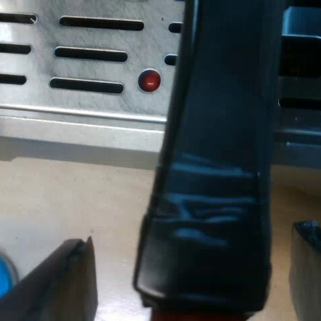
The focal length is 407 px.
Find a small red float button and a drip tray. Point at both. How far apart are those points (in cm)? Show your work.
Small red float button: pixel (148, 80), depth ~ 19.6 cm
Drip tray: pixel (97, 60), depth ~ 20.0 cm
Offset across the image ~ 2.7 cm
Depth offset = 20.0 - 19.6 = 0.4 cm
Straight-line distance = sqrt(offset across the image**2 + depth offset**2) = sqrt(2.7**2 + 0.4**2) = 2.7 cm
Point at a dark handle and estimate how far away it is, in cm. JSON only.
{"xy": [214, 167], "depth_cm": 7.9}
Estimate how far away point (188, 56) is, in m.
0.083
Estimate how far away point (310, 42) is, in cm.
18.9
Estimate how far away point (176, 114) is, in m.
0.082
